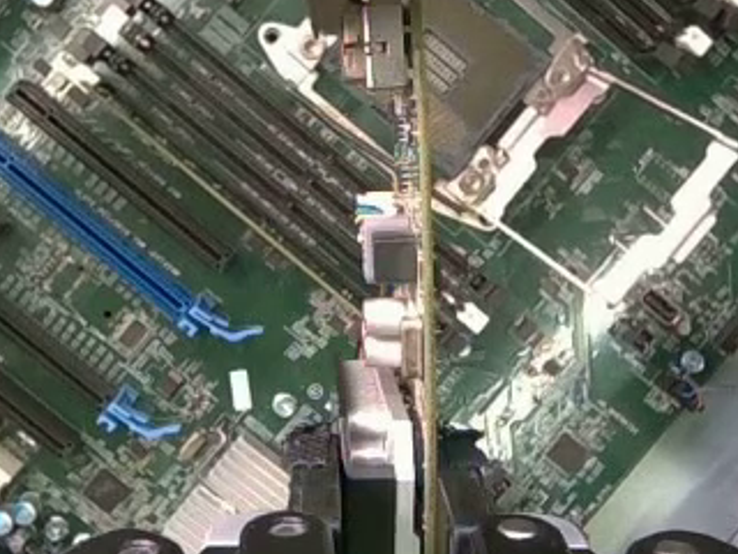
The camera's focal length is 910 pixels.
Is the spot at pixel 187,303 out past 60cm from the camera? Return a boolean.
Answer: False
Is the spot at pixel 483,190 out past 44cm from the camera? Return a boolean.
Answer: False
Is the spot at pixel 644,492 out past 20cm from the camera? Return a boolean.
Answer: True
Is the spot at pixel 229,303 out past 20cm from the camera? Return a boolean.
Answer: True
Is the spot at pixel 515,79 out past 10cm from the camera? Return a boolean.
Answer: True
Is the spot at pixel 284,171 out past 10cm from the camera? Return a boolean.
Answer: True
